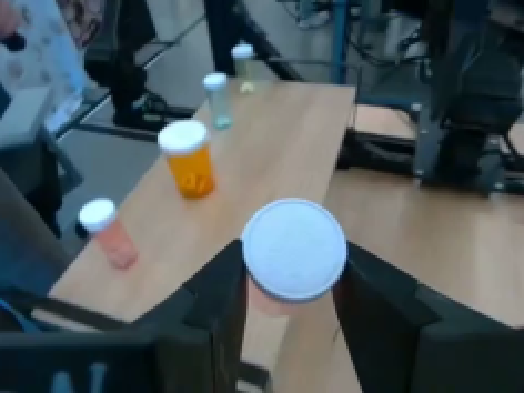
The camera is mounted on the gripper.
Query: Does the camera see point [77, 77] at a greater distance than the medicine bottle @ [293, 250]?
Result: yes
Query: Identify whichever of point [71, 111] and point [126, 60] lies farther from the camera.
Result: point [71, 111]
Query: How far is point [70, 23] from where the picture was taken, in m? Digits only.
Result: 2.36
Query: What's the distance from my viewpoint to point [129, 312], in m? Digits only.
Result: 0.27
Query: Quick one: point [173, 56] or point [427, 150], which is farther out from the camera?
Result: point [173, 56]
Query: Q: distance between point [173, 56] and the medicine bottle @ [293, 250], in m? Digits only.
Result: 3.15
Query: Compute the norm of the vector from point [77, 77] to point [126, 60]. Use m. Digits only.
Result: 2.24
